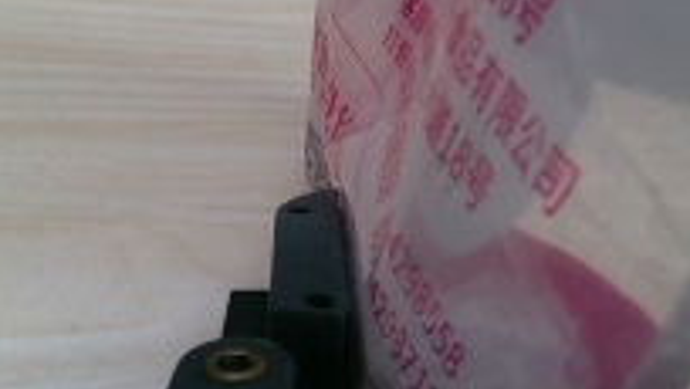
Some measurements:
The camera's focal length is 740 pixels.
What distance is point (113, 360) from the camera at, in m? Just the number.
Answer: 0.139
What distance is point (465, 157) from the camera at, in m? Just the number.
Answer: 0.062
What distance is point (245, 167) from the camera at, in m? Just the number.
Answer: 0.185
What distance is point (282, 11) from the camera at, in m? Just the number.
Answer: 0.237
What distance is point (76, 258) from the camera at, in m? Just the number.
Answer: 0.152
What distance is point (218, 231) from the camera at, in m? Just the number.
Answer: 0.169
